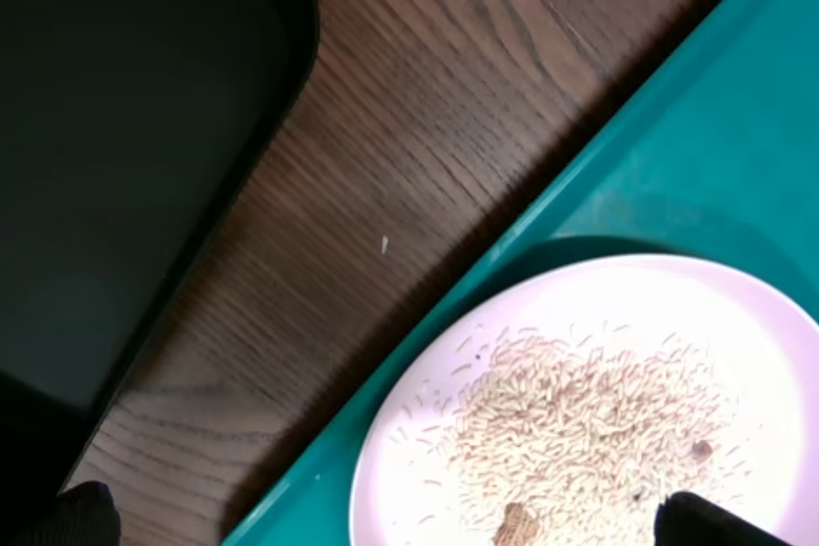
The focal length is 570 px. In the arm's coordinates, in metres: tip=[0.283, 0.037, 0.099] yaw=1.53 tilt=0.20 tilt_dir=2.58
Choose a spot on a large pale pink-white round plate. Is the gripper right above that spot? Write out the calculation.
Large pale pink-white round plate: pixel (663, 294)
Going straight down, the gripper lands at: (358, 324)
Error right in the image ~ 0.102 m
Error up in the image ~ 0.014 m
Image right, in the arm's axes = (cos(yaw), sin(yaw)) = (cos(1.53), sin(1.53)) = (0.041, 0.999)
Image up, in the arm's axes = (-sin(yaw), cos(yaw)) = (-0.999, 0.041)
Move = error right * image right + error up * image up = 0.102 * (0.041, 0.999) + 0.014 * (-0.999, 0.041) = (-0.010, 0.102) m
New position = tip + move = (0.283, 0.037) + (-0.010, 0.102) = (0.273, 0.139) m
Distance to move = sqrt((-0.010)**2 + 0.102**2) = 0.102 m
Lined up (within 0.02 m)? 0.102 >= 0.02, so no
